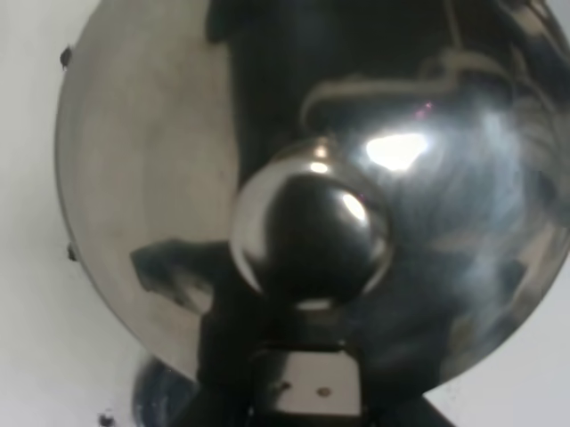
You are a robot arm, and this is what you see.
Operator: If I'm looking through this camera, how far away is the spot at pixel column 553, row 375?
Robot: 21.1 cm
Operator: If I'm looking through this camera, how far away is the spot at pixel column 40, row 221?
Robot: 25.4 cm
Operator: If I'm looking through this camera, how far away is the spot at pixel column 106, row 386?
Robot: 25.7 cm
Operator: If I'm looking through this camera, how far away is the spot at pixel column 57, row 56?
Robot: 24.0 cm
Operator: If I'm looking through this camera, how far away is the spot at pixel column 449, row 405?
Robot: 22.1 cm
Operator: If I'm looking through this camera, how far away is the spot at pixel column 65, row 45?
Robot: 23.8 cm
